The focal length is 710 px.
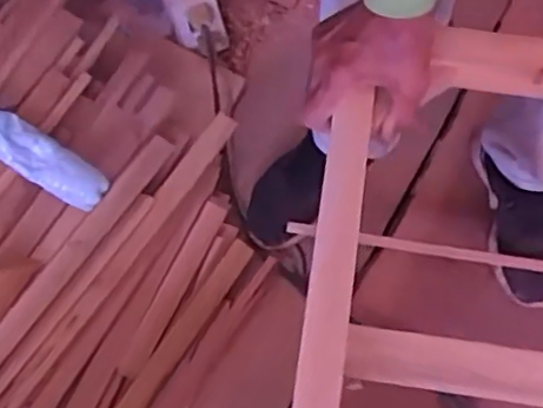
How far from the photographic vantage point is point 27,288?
85.3 cm

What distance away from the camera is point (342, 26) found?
587mm

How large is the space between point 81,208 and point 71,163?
59mm

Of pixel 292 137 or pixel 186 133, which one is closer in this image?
pixel 186 133

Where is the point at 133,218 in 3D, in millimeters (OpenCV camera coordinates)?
(-176, 19, 909)

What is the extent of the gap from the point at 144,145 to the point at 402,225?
39.4 centimetres

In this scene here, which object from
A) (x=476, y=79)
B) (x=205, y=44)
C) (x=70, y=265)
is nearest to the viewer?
(x=476, y=79)

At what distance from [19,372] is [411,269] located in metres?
0.515

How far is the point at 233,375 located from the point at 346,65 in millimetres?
520

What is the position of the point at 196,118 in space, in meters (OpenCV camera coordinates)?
(-0.111, -0.126, 1.044)

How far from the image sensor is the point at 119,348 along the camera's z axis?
905mm

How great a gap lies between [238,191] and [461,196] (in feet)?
1.145

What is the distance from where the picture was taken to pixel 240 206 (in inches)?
41.60

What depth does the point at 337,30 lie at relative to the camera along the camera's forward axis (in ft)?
1.927

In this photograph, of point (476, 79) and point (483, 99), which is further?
point (483, 99)

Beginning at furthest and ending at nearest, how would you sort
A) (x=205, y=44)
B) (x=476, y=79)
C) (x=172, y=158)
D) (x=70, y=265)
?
(x=205, y=44)
(x=172, y=158)
(x=70, y=265)
(x=476, y=79)

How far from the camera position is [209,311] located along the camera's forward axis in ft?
3.080

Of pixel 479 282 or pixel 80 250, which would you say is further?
pixel 479 282

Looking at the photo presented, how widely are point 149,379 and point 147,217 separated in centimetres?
20.5

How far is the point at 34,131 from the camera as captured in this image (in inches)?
34.50

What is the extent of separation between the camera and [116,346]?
2.962ft

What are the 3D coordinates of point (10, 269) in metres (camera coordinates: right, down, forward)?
(-0.309, 0.077, 0.842)

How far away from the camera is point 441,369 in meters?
0.582
